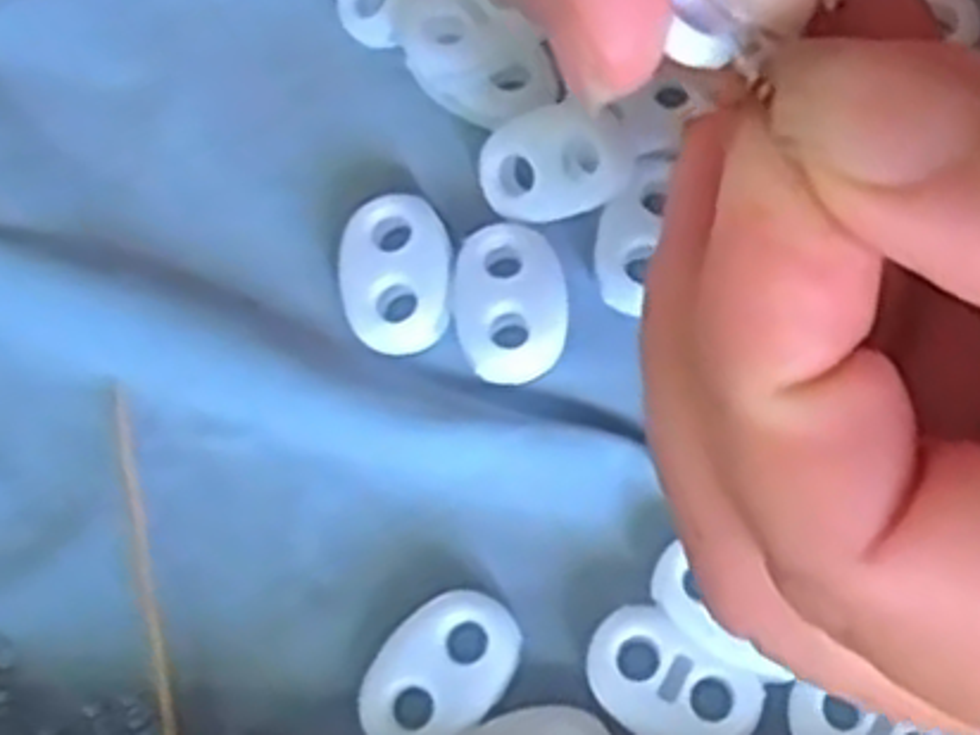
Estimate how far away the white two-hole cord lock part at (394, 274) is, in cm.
19.8
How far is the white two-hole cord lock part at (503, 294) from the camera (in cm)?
19.5
